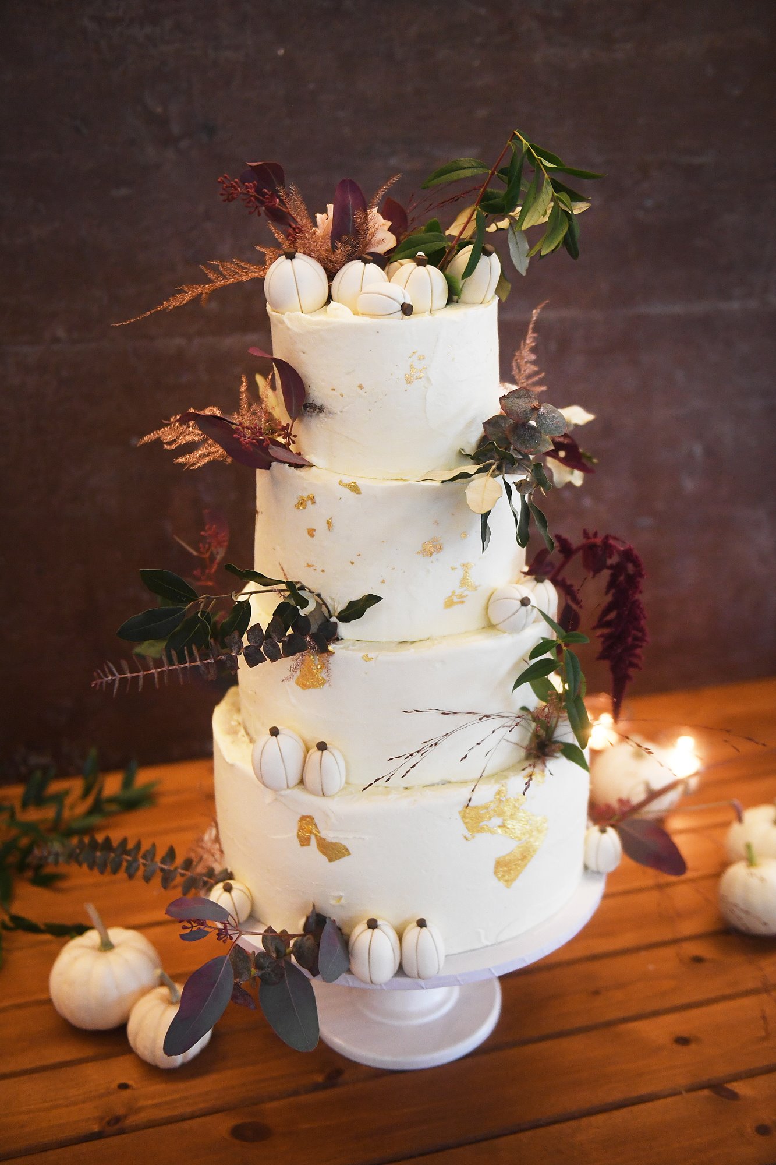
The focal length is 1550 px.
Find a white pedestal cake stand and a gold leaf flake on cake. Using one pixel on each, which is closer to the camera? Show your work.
White pedestal cake stand: at (438, 1001), depth: about 115.2 cm
Gold leaf flake on cake: at (507, 826), depth: about 102.4 cm
Compare the depths: 102.4 < 115.2
Closer to the camera: gold leaf flake on cake
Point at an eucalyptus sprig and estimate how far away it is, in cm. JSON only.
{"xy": [505, 208], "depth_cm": 97.3}
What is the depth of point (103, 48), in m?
1.304
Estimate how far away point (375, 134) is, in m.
1.375
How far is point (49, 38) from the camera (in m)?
1.294
